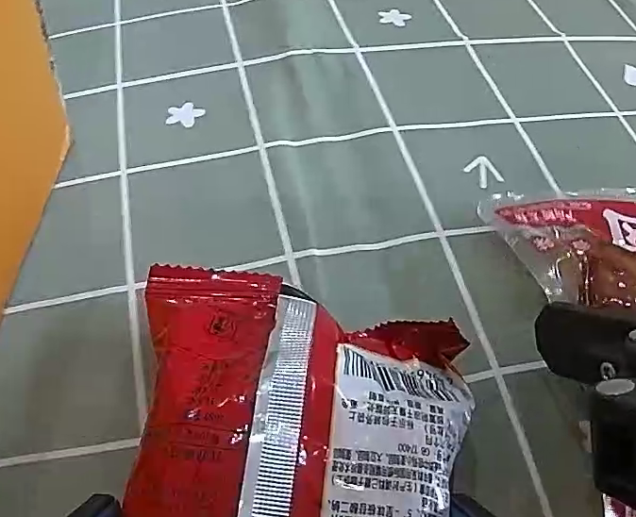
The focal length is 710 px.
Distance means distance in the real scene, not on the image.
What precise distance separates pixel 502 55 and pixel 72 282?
0.193 meters

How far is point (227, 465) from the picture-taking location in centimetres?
13.2

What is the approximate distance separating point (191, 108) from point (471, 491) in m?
0.166

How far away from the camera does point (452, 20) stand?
29.5cm

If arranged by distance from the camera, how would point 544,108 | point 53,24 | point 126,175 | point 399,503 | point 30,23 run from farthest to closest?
point 53,24 > point 544,108 > point 126,175 > point 30,23 > point 399,503

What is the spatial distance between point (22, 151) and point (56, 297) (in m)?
0.047

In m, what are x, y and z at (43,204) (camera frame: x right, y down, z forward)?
(-0.090, -0.019, 0.219)

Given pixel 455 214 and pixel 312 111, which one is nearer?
pixel 455 214

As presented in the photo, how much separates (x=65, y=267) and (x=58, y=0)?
0.566 feet

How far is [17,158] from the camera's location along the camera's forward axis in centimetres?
19.8

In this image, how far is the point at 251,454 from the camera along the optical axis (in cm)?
13.3

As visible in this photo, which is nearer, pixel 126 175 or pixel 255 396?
pixel 255 396

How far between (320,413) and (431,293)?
74mm

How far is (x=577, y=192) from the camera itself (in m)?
0.231

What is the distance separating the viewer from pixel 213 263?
0.208 metres

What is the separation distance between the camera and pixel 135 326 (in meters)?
0.194

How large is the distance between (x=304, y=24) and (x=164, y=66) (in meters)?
0.062

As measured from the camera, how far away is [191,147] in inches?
9.43

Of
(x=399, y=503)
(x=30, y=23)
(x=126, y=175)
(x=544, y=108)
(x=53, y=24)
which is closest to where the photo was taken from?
(x=399, y=503)

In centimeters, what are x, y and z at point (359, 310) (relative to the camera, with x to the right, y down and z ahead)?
(1.2, 1.5, 19.8)

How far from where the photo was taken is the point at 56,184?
0.229 meters

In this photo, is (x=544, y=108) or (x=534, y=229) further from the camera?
(x=544, y=108)

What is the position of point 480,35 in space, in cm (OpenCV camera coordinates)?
(7.0, -9.7, 28.9)
